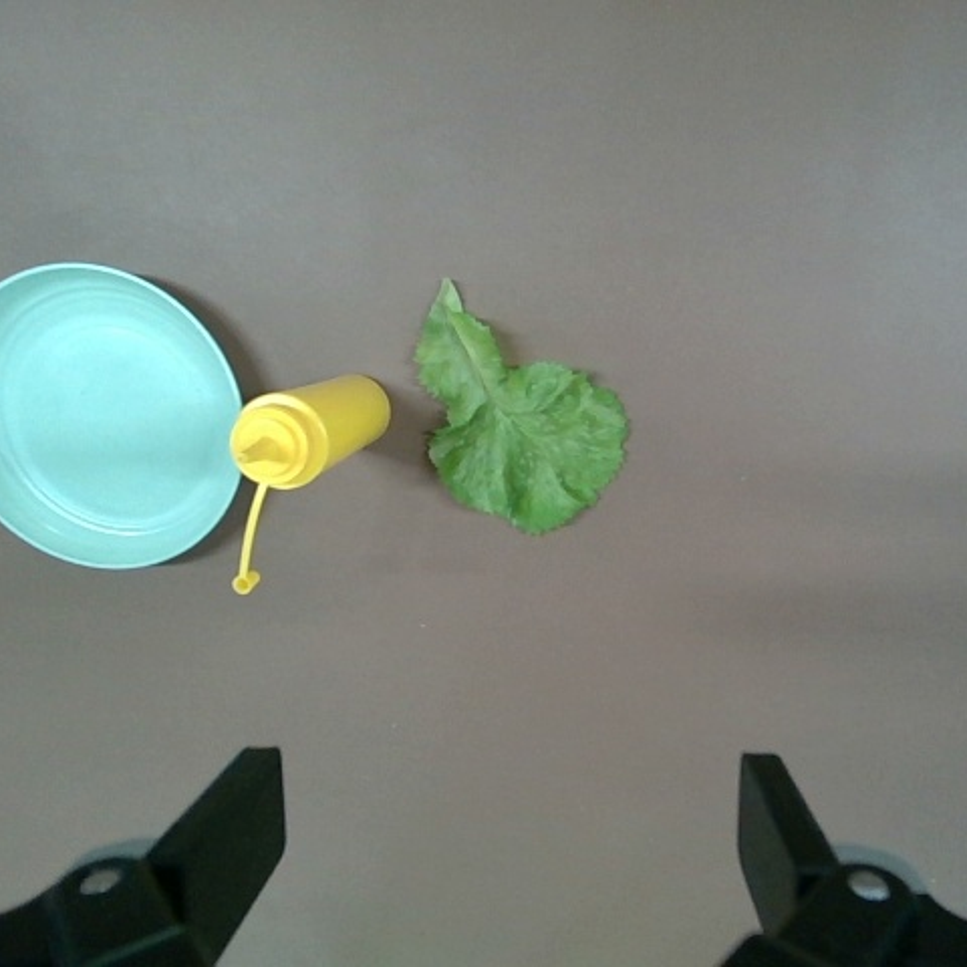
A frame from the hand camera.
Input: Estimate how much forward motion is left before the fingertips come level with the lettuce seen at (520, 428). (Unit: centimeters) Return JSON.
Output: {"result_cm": 35.2}
